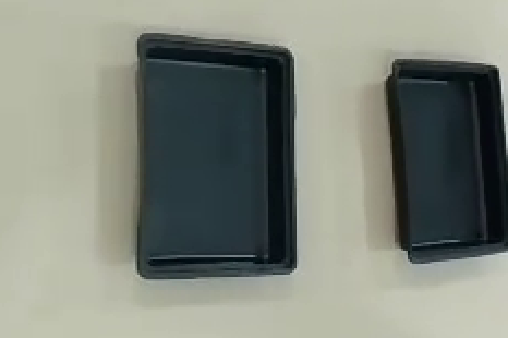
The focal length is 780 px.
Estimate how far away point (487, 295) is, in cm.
78.2
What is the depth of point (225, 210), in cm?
65.3
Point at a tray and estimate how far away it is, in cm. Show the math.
Pixel: (216, 101)
Edges: (140, 157), (293, 157)
Apparent span = 293 − 140 = 153 px
True span ≈ 12.9 cm
Distance from the camera = focal length × true span / apparent span = 780 × 12.9 / 153 = 65.8 cm
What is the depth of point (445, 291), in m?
0.759
